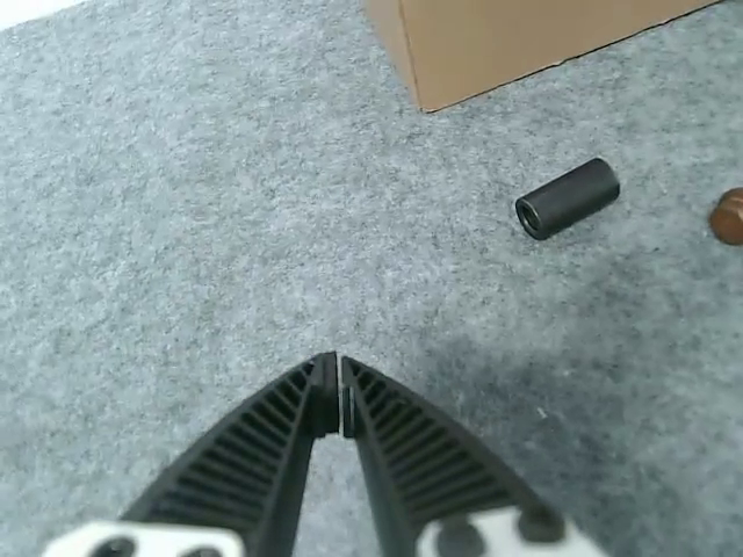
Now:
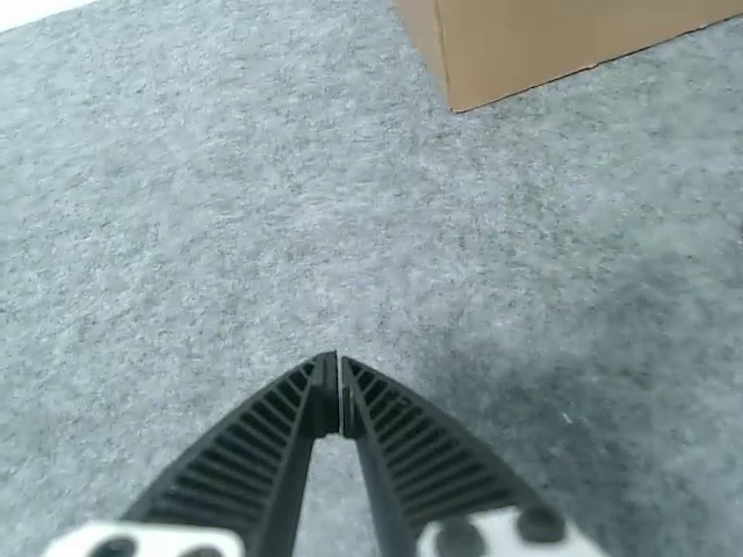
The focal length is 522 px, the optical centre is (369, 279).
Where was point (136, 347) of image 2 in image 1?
[112, 357]
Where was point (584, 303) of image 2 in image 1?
[555, 298]
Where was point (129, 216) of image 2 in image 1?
[102, 225]
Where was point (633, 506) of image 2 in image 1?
[607, 498]
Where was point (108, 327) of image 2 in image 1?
[84, 338]
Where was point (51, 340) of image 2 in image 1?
[26, 353]
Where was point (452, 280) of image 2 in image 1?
[426, 279]
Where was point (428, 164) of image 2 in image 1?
[400, 164]
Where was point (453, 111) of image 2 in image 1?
[423, 112]
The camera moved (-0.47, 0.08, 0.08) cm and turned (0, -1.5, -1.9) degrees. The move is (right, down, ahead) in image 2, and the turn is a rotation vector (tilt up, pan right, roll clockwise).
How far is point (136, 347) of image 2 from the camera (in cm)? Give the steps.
Match in image 1: (112, 357)
Lens distortion: small
With the camera's turn undone = (112, 357) rotated by (0, 1.5, 1.9) degrees = (126, 348)
Parallax in x = 126 - 136 = -10 px
Pixels from centre = 126 - 369 = -243 px
Depth = (focal length × move right - pixels from centre × move ahead) / parallax = (522 × (-0.47) - (-243) × 0.08) / (-10) = (-245.34 - (-19.44)) / (-10) = -225.9 / (-10) = 22.6 cm
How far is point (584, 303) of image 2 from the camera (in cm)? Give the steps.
Match in image 1: (555, 298)
Lens distortion: small
With the camera's turn undone = (555, 298) rotated by (0, 1.5, 1.9) degrees = (570, 305)
Parallax in x = 570 - 584 = -14 px
Pixels from centre = 570 - 369 = 201 px
Depth = (focal length × move right - pixels from centre × move ahead) / parallax = (522 × (-0.47) - 201 × 0.08) / (-14) = (-245.34 - 16.08) / (-14) = -261.42 / (-14) = 18.7 cm
